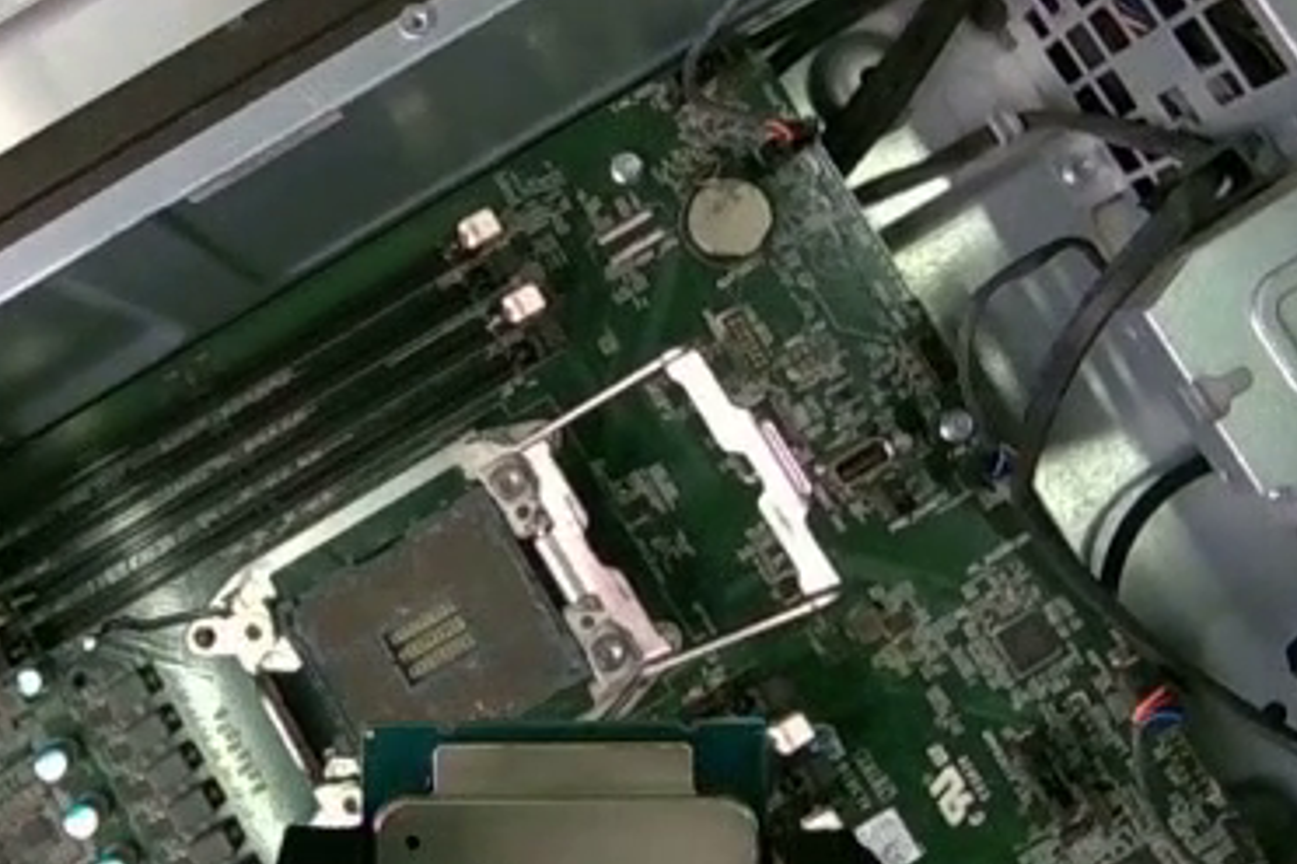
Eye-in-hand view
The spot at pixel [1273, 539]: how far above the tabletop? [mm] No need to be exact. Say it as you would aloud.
Zero millimetres.

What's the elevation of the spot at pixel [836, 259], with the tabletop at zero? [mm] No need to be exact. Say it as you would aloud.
Seventeen millimetres.

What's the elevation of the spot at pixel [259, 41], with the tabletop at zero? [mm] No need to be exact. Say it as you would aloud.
One hundred sixty-nine millimetres.

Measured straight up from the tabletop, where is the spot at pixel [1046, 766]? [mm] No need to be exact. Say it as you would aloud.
Sixteen millimetres.

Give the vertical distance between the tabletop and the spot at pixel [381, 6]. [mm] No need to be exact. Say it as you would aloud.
One hundred sixty-eight millimetres.

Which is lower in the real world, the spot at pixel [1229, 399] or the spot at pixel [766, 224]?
The spot at pixel [766, 224].

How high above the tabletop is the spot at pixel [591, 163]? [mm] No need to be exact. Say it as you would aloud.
Nineteen millimetres.

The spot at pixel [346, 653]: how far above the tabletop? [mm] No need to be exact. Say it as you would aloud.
Twenty-one millimetres.

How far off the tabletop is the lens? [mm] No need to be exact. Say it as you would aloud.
Three hundred fifty-six millimetres.

